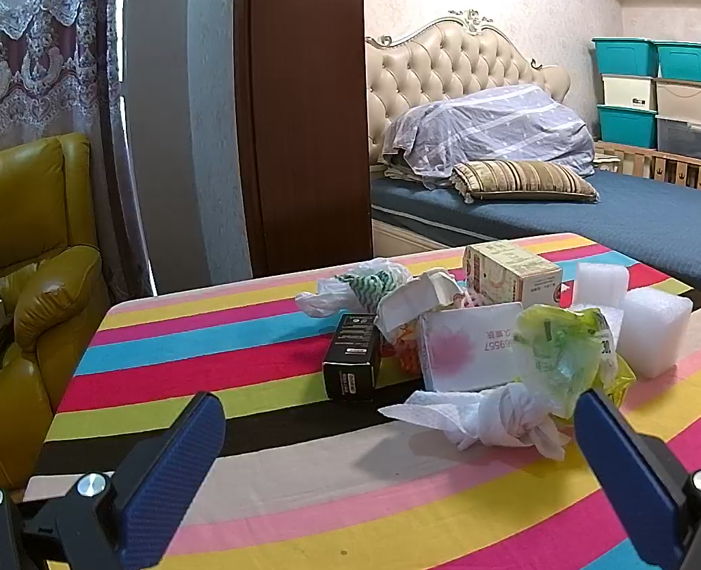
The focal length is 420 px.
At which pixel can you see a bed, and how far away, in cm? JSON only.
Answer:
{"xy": [606, 216], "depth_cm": 129.7}

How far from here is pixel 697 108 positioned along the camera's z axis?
227.5 centimetres

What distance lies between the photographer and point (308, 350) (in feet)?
1.430

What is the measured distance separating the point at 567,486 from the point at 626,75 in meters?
3.873

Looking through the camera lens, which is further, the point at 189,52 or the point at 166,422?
the point at 189,52

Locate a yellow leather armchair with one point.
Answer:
[5, 264]

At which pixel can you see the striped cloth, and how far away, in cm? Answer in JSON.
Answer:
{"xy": [401, 544], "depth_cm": 21.9}

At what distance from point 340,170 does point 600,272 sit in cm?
63.4

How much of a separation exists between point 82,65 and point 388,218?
5.165 feet

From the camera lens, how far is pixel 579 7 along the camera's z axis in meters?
2.808

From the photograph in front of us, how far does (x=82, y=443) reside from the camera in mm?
307

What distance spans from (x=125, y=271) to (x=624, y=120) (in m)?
3.849

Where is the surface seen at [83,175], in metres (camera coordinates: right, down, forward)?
(-1.028, -0.401, 1.335)

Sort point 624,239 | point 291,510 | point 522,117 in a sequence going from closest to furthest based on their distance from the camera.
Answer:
point 291,510, point 624,239, point 522,117

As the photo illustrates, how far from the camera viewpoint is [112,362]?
432 mm

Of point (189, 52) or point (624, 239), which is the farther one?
point (189, 52)

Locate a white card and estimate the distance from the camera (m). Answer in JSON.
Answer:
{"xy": [470, 350], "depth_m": 0.322}

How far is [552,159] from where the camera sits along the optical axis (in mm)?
1998

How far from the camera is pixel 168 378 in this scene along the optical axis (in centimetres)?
40.2

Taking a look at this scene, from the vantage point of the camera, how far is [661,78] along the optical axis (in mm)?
2477

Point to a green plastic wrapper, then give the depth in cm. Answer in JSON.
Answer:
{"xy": [562, 356], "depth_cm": 25.8}

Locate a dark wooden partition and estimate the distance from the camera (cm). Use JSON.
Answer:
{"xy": [305, 53], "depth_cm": 75.7}

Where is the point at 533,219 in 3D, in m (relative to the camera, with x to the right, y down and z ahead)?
(0.615, -0.223, 1.320)
